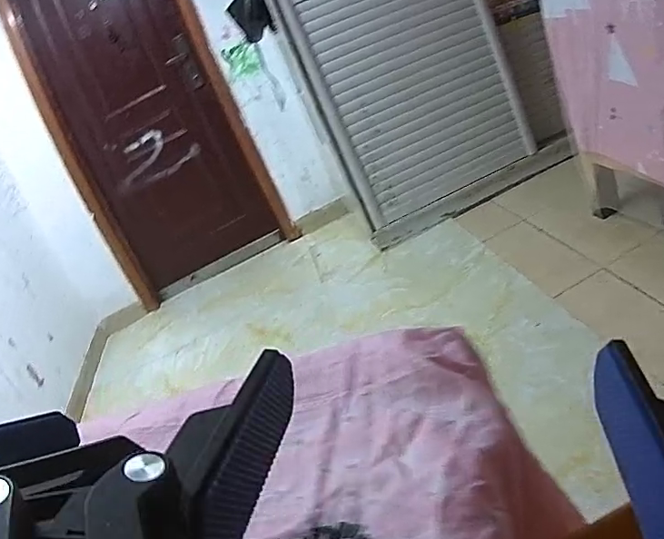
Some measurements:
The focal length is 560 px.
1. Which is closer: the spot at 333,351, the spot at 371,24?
The spot at 333,351.
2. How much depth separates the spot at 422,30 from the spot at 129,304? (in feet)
About 2.8 ft.
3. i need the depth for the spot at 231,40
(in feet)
About 7.9 ft.
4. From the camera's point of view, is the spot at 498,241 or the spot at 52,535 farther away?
The spot at 498,241.
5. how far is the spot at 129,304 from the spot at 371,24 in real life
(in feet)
About 6.0 ft.
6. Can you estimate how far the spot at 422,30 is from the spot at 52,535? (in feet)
About 7.0 ft.
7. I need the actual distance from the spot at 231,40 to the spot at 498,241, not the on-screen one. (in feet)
About 5.0 ft.
